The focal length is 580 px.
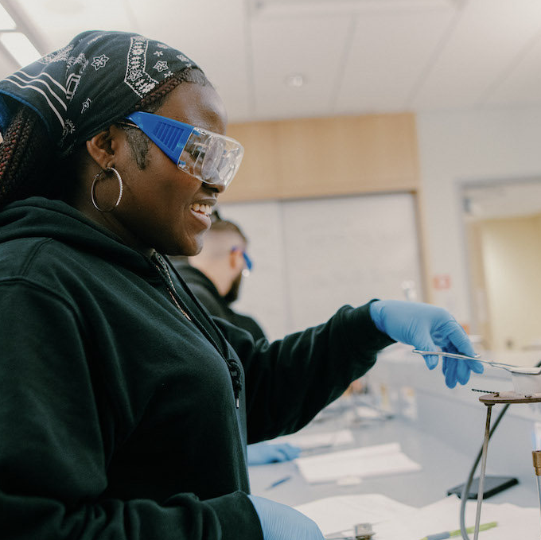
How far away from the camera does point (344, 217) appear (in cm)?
485

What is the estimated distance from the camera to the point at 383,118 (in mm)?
4864

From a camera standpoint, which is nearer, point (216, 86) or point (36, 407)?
point (36, 407)

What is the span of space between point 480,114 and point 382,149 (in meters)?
0.92

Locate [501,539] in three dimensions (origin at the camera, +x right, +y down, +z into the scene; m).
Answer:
(0.39, 0.46, 0.98)

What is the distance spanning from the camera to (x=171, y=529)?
21.8 inches

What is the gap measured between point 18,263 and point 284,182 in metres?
4.27

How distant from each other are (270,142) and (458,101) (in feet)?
5.10

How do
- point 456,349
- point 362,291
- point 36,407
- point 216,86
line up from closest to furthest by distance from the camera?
point 36,407 < point 456,349 < point 216,86 < point 362,291

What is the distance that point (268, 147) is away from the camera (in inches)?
189

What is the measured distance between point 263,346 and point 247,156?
12.3 ft

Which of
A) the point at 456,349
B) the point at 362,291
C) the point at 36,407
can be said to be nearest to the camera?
the point at 36,407

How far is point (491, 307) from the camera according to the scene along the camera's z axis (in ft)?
24.7

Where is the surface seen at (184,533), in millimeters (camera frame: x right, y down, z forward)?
(-84, 258, 560)

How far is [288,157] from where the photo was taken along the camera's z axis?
4.80 metres

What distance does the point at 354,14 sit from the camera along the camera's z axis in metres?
3.35

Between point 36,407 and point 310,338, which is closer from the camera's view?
point 36,407

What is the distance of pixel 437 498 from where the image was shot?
1278 mm

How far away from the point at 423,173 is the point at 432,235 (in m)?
0.52

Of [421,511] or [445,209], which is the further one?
[445,209]

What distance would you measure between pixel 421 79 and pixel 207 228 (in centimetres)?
381

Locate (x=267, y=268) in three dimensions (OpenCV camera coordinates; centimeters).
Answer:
(-2, -1, 477)

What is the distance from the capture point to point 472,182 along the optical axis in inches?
194
